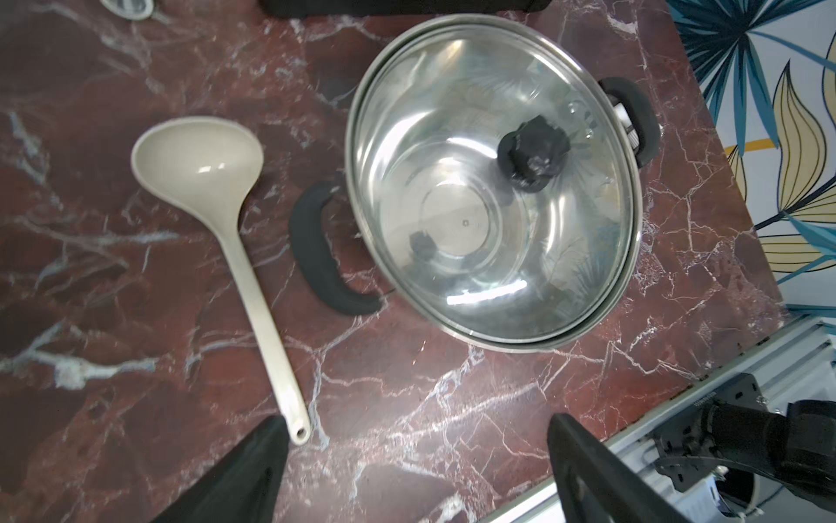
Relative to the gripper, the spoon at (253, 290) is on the left.
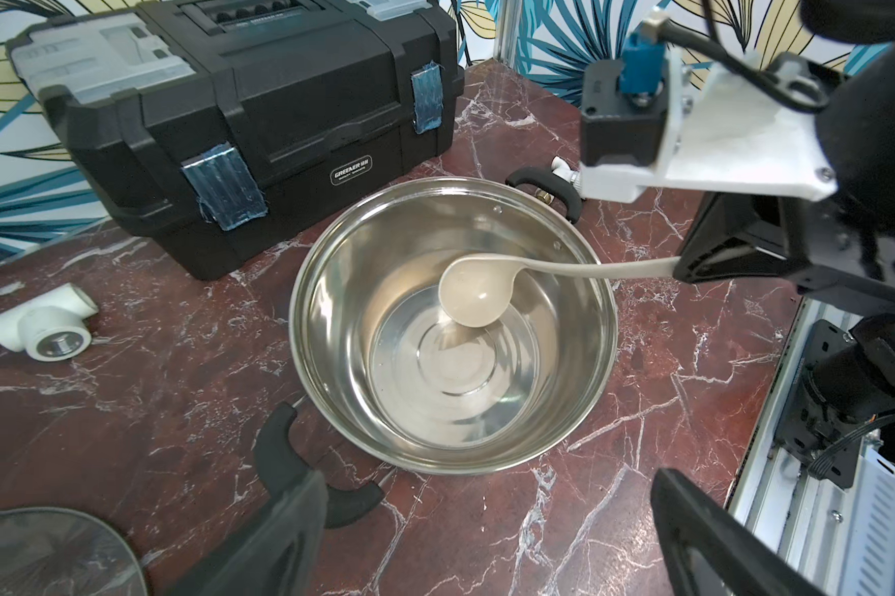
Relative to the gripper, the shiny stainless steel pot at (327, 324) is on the left.
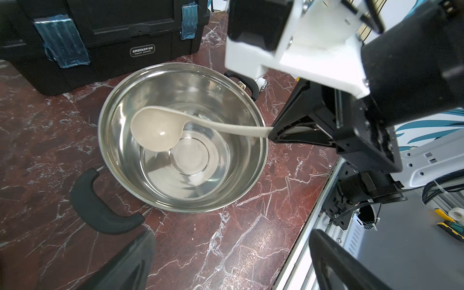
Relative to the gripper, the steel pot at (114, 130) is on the left.
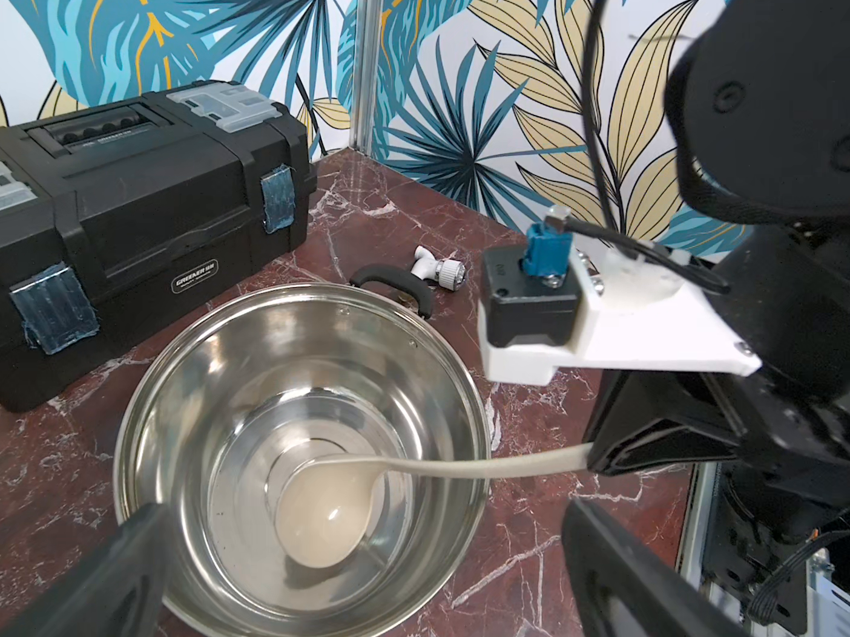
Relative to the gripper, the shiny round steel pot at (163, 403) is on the left.
